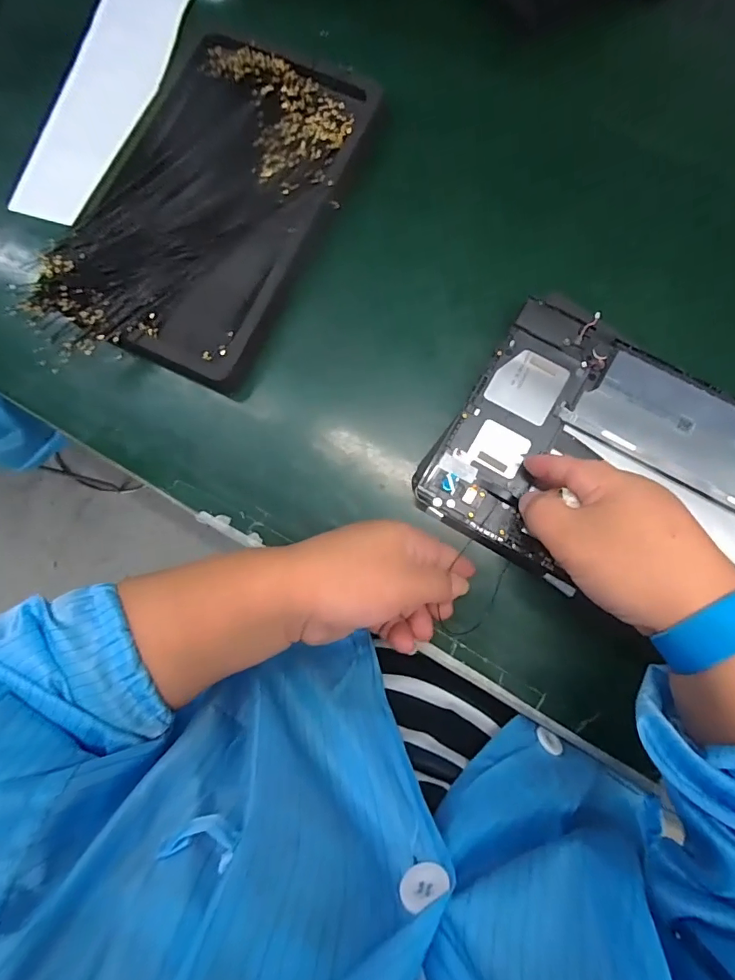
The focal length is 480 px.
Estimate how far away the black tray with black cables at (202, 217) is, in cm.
34.0
